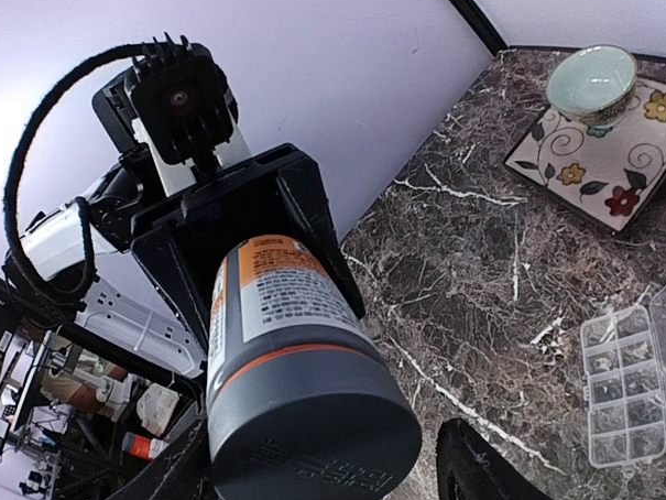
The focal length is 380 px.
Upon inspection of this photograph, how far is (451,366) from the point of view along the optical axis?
38.3cm

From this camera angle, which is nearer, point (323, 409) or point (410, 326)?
point (323, 409)

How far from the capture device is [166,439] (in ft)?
2.673

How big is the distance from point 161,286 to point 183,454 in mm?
93

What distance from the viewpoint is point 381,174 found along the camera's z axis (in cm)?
71.9

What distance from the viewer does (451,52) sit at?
25.65 inches

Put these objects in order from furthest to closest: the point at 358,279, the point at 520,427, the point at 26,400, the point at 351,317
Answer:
1. the point at 26,400
2. the point at 358,279
3. the point at 520,427
4. the point at 351,317

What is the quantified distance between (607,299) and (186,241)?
347mm

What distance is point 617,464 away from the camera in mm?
203

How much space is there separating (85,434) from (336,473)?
4.025 metres

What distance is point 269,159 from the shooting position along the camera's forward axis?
0.647 ft

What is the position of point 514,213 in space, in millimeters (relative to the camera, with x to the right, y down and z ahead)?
(222, -45, 424)

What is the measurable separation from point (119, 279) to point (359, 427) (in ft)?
2.170

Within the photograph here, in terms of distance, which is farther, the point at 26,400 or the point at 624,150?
the point at 26,400

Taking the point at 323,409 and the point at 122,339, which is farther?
the point at 122,339

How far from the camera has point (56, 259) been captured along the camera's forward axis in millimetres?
323

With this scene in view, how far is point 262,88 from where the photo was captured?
59.2cm

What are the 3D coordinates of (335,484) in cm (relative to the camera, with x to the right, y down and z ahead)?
(0.1, 5.6, 7.9)

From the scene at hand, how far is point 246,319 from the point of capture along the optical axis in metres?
0.097

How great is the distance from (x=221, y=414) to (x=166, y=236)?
0.111m

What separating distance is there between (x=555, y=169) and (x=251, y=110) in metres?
0.477

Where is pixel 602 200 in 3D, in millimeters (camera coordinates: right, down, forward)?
(280, -50, 321)

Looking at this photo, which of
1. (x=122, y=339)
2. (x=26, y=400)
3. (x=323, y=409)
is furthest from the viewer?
(x=26, y=400)
